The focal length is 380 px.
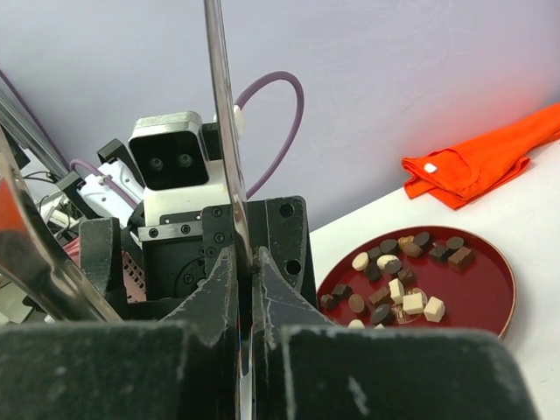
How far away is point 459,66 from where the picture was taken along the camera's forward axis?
29.71 inches

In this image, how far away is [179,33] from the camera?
69.2cm

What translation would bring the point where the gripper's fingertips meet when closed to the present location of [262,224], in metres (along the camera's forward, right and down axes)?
(0.057, 0.003, -0.009)

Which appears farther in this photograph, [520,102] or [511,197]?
[520,102]

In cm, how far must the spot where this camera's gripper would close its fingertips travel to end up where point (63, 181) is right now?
37.5

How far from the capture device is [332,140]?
0.82 metres

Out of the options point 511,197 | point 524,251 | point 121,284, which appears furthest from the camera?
point 511,197

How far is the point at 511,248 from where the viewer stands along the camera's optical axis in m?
0.58

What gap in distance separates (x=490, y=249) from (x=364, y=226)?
0.27 metres

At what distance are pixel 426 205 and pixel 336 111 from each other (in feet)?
0.84

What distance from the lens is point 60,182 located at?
0.43 m

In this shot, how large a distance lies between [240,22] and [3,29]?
0.45 metres

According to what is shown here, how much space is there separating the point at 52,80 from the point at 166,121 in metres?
0.66

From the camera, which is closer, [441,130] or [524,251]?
[524,251]

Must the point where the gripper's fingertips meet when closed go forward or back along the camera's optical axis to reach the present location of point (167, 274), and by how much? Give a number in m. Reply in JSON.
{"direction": "forward", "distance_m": 0.078}

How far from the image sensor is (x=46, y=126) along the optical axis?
0.77 metres

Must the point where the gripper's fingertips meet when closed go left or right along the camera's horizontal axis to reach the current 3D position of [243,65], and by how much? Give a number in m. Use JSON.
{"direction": "left", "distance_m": 0.059}

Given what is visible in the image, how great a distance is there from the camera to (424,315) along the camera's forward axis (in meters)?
0.56

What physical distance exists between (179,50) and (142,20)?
0.08 meters

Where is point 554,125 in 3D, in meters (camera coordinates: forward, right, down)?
(0.707, 0.485, -0.150)

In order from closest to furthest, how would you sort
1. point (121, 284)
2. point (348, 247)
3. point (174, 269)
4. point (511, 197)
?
1. point (121, 284)
2. point (174, 269)
3. point (511, 197)
4. point (348, 247)

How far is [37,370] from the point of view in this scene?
0.03 meters

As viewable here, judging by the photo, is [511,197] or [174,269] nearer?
[174,269]

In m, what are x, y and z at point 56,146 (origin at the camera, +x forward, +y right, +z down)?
(0.787, -0.488, -0.139)

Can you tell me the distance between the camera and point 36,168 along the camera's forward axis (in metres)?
0.78

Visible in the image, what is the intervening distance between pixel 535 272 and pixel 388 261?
0.20 metres

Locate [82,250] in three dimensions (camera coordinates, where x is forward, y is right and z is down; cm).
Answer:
(20.2, -11.0, 2.3)
